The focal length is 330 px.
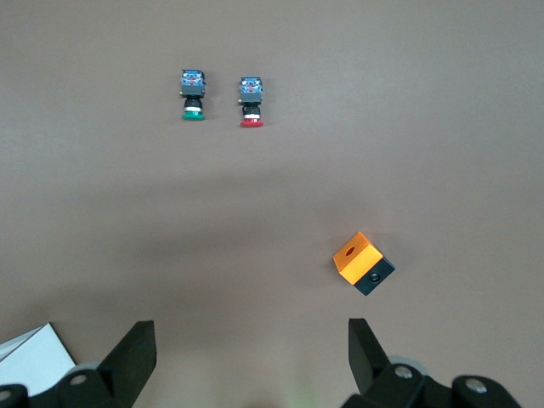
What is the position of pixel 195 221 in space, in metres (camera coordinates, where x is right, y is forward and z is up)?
(-0.148, 0.622, -0.030)

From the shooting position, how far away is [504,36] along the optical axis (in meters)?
0.543

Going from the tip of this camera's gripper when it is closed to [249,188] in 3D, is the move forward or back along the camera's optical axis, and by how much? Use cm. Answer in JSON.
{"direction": "forward", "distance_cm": 44.3}

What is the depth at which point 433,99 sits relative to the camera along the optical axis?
567 mm

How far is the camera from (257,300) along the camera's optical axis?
656 mm

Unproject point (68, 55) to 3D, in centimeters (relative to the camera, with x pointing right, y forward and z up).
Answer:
(-35.4, 56.1, 25.8)

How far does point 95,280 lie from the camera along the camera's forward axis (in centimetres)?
65.3

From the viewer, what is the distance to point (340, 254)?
2.007 ft

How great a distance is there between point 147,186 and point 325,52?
0.397m

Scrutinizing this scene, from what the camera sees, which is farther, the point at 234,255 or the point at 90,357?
the point at 90,357

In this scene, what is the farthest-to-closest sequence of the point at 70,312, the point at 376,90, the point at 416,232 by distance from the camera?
1. the point at 70,312
2. the point at 416,232
3. the point at 376,90

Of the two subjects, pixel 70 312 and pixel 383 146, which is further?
pixel 70 312

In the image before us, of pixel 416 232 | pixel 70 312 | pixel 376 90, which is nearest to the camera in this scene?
pixel 376 90

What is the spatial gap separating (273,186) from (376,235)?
0.710ft

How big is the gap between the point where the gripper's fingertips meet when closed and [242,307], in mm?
519

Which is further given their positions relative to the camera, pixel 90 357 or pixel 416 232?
pixel 90 357

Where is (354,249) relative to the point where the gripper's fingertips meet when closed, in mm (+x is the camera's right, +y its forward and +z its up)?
(152, 418, -18)

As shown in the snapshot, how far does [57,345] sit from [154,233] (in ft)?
1.037

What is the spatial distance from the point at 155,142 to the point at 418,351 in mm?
666

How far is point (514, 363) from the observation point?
0.677m

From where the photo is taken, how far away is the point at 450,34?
0.544 metres

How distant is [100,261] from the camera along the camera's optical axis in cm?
64.4

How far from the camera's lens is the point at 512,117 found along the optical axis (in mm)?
570

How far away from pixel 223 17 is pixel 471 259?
63.0 cm

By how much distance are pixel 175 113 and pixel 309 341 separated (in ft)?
1.691

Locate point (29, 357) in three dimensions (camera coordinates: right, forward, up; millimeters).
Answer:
(-447, 596, -278)

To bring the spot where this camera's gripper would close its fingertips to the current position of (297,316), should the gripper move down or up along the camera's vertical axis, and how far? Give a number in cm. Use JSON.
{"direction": "down", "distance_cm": 16.4}
